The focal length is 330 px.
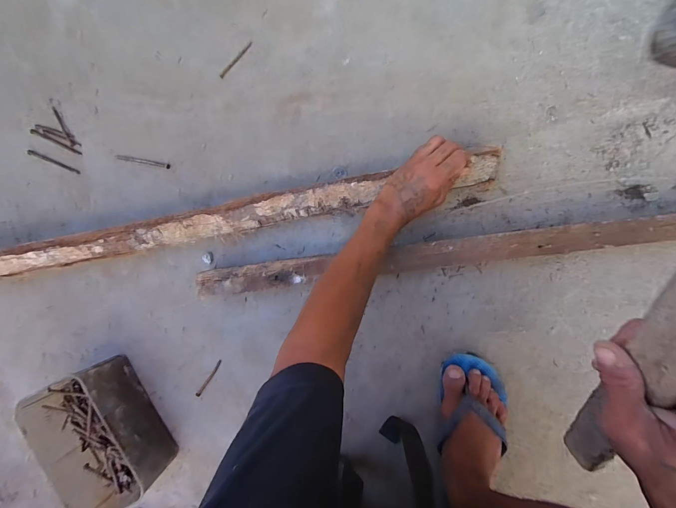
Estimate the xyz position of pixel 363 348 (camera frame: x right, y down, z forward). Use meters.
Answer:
(0.040, 0.152, 0.535)

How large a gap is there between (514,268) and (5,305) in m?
0.888

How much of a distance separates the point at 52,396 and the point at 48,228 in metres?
0.288

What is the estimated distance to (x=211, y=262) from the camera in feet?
1.844

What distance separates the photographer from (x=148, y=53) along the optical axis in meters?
0.555

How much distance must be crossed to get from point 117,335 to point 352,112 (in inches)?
22.00

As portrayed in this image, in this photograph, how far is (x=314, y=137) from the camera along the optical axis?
53.1cm

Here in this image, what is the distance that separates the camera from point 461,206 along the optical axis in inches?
20.08

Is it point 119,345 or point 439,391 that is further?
point 119,345

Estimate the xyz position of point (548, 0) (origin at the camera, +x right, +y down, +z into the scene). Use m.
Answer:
(0.308, -0.371, 0.489)

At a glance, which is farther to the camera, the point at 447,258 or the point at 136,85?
the point at 136,85

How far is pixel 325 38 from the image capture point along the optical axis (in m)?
0.517

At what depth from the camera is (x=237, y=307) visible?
21.95 inches

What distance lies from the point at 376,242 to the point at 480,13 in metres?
0.389

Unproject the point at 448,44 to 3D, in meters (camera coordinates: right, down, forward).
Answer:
(0.165, -0.314, 0.501)

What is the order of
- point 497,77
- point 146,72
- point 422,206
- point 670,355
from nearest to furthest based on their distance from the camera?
point 670,355
point 422,206
point 497,77
point 146,72

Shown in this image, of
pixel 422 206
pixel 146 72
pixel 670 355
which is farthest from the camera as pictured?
pixel 146 72

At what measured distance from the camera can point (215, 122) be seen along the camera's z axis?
21.49 inches

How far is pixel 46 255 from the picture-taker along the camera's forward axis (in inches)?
20.87

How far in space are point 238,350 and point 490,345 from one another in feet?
1.335

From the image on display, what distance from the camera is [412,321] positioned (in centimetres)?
52.8

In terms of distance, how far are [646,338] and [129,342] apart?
684mm

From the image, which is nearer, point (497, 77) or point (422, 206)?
point (422, 206)
